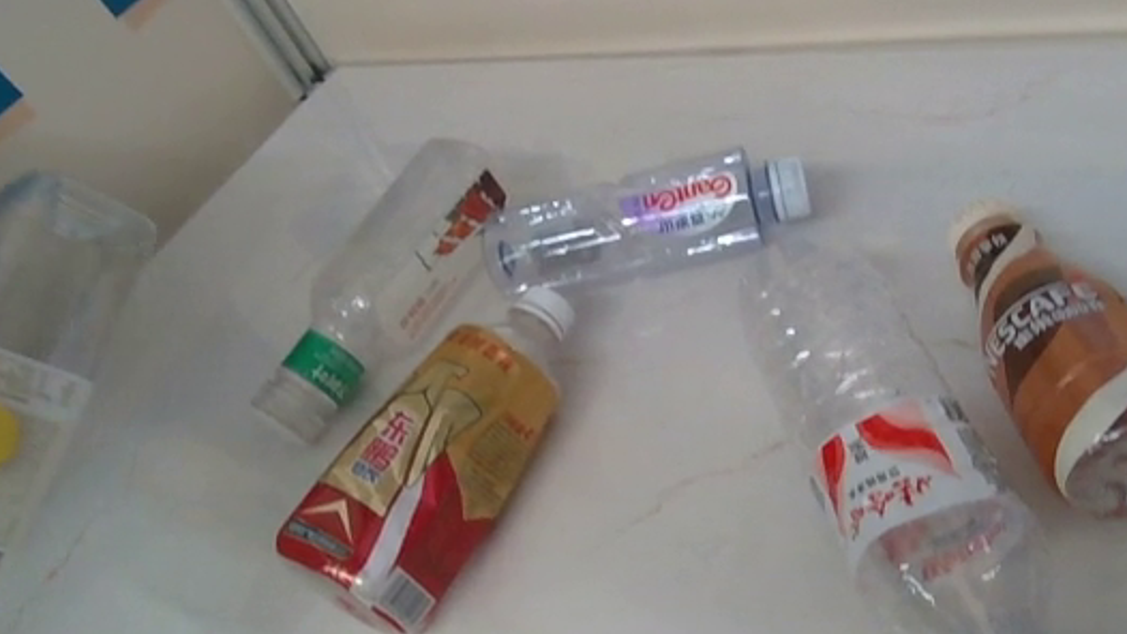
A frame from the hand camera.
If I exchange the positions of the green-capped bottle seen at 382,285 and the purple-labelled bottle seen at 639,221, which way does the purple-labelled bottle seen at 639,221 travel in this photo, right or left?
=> left
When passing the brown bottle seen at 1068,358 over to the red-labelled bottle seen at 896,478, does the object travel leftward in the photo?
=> yes
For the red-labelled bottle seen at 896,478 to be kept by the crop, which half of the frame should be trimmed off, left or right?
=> left
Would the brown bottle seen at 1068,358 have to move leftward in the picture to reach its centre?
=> yes
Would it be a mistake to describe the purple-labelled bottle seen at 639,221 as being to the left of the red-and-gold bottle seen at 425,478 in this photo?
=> yes
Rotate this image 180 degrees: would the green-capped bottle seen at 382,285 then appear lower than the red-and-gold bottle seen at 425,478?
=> yes
